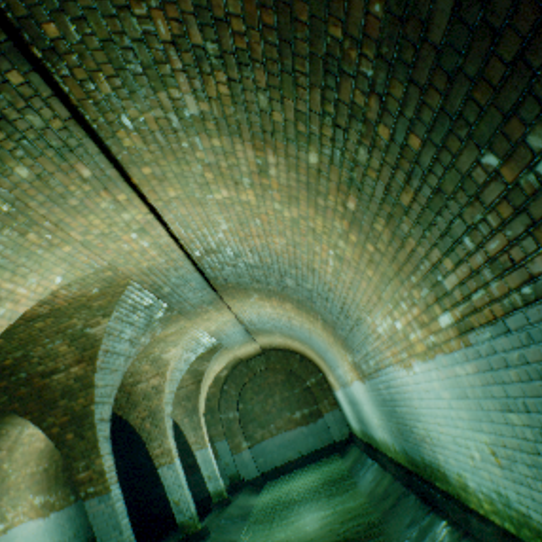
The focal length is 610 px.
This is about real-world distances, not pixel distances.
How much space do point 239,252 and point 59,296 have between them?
2532 millimetres

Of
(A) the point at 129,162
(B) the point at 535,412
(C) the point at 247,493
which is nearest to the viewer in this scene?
(B) the point at 535,412

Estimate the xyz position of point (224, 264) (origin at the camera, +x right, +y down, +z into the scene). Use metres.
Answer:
(-0.74, -0.12, 9.42)

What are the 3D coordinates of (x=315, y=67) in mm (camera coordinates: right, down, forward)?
(231, -1087, 3187)

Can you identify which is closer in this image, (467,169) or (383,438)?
(467,169)

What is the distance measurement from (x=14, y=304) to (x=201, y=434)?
14.0 meters

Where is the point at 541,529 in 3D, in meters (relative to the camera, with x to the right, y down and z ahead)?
(1.91, 1.83, 4.50)

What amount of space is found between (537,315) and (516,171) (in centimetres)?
83

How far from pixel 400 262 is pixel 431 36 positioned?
8.40 ft

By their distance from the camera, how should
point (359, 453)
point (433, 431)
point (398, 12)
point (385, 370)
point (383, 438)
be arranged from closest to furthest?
point (398, 12) < point (433, 431) < point (385, 370) < point (383, 438) < point (359, 453)

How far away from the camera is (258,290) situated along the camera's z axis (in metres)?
11.6

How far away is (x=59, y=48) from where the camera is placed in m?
3.54

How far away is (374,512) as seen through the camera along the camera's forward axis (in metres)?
11.0

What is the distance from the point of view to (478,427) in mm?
4935

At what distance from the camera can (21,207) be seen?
5206 mm

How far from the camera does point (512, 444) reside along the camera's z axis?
426 centimetres

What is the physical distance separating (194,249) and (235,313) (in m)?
6.14

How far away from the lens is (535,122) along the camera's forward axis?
6.99ft

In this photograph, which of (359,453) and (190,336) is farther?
(359,453)

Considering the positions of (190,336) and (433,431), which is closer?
(433,431)

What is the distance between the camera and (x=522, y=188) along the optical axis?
2.46m

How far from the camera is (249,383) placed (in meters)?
24.9

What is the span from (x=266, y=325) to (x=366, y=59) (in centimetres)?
1422
